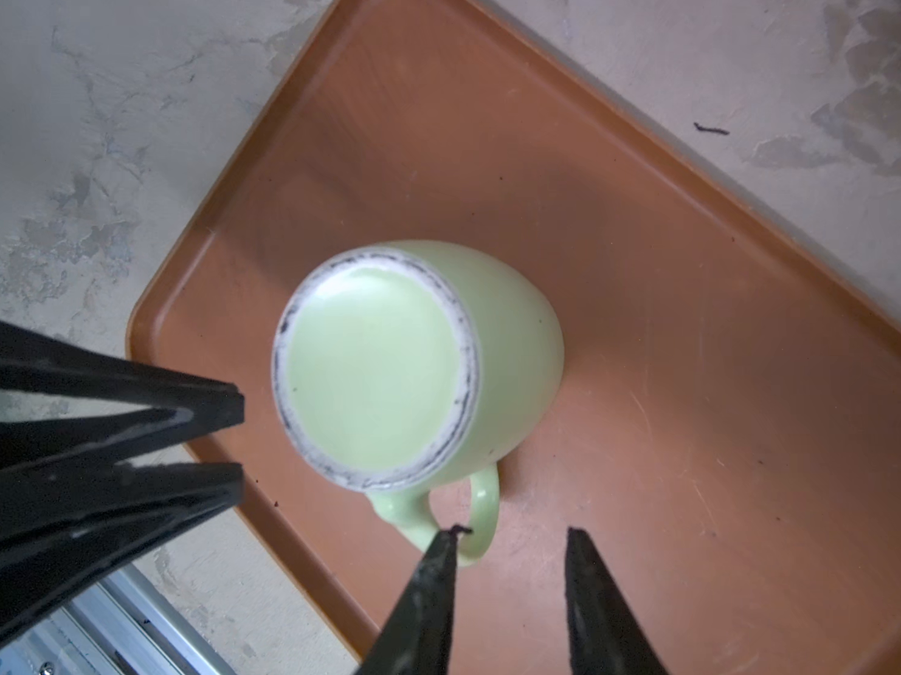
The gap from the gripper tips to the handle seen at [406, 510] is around 1.4 in.
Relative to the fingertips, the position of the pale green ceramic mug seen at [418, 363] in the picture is higher.
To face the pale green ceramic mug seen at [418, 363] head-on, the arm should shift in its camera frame up.
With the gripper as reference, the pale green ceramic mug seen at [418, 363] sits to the left.
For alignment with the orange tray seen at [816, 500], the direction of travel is right.
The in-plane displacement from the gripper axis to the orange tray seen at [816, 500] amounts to 5.1 in to the right and 2.0 in down.
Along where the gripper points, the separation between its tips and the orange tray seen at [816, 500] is 2.4 in.
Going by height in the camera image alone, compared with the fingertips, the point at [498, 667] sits lower.
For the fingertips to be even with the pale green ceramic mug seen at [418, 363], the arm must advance 1.0 in.
